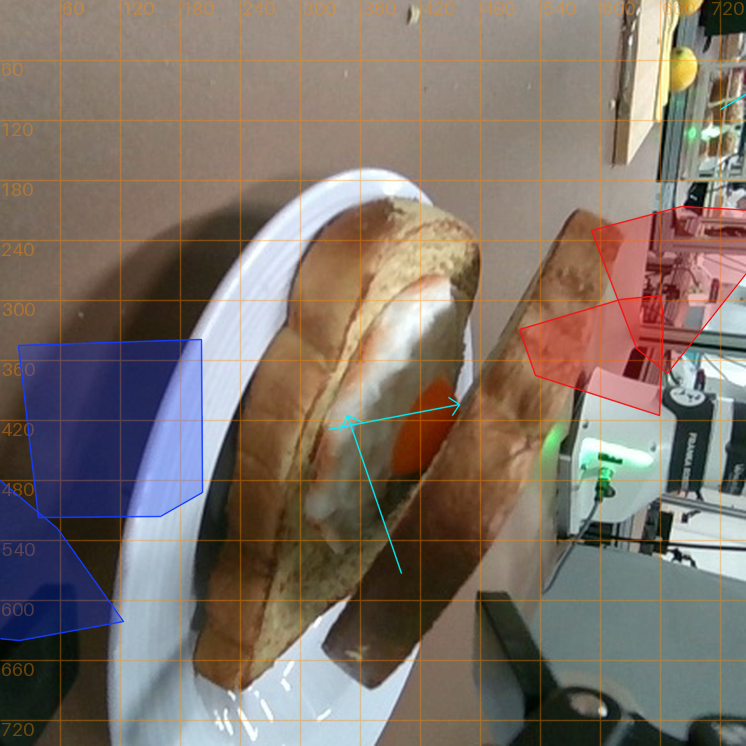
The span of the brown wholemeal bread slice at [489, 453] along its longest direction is 16 cm.
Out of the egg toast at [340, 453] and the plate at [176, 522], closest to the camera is the plate.
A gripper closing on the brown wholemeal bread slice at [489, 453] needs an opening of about 2 cm.
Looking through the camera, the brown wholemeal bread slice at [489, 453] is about 15 cm away.
